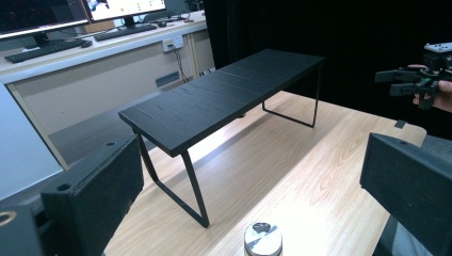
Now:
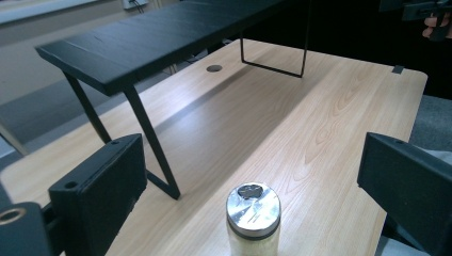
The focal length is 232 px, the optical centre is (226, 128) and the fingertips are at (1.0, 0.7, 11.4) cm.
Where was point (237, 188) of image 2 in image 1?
[252, 223]
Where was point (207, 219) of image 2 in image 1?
[229, 245]
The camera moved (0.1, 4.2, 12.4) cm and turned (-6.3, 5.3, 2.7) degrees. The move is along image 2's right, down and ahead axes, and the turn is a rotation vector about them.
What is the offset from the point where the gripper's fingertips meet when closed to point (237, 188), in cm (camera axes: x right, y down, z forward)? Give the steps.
Match in image 1: (252, 223)
Lens distortion: small
Without the rotation = (252, 223) rotated by (6.3, -5.3, -2.7) degrees = (234, 193)
Shift in y = 193 − 188 = 5 px, too small to triangulate
Depth by eye ≈ 26.2 cm
Right of the camera = (x − centre x) × depth ÷ focal length = (237 − 226) × 26.2 ÷ 232 = 1.2 cm
Down from the camera = (y − centre y) × depth ÷ focal length = (188 − 128) × 26.2 ÷ 232 = 6.8 cm
From the fingertips = (right, down, depth) − fingertips = (1.2, 6.8, 26.2) − (1.0, 0.7, 11.4) = (0.2, 6.1, 14.8) cm
Between the fingers? no
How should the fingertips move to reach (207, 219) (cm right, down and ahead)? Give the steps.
Match in image 1: (229, 245)
Lens distortion: small
Without the rotation = (229, 245) rotated by (6.3, -5.3, -2.7) degrees = (213, 215)
Shift in x = 213 − 207 = 6 px, too small to triangulate
Depth by eye ≈ 33.6 cm
Right of the camera = (x − centre x) × depth ÷ focal length = (207 − 226) × 33.6 ÷ 232 = -2.8 cm
Down from the camera = (y − centre y) × depth ÷ focal length = (219 − 128) × 33.6 ÷ 232 = 13.2 cm
From the fingertips = (right, down, depth) − fingertips = (-2.8, 13.2, 33.6) − (1.0, 0.7, 11.4) = (-3.8, 12.5, 22.2) cm
Between the fingers? no
